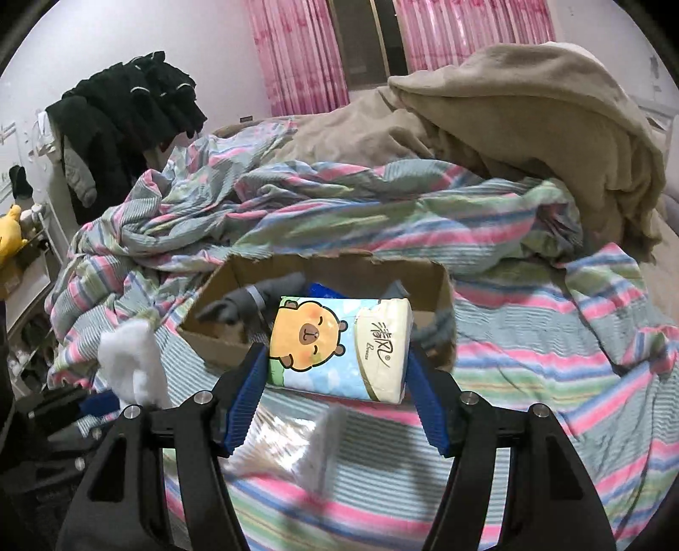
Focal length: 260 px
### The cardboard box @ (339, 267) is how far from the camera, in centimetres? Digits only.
27.9

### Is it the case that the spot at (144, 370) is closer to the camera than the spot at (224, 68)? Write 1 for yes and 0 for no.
1

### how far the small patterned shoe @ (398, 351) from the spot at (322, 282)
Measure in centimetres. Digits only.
not in frame

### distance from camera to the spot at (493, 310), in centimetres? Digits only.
26.8

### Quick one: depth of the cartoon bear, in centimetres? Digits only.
10.8

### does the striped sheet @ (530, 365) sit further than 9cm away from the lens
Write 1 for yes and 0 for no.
1

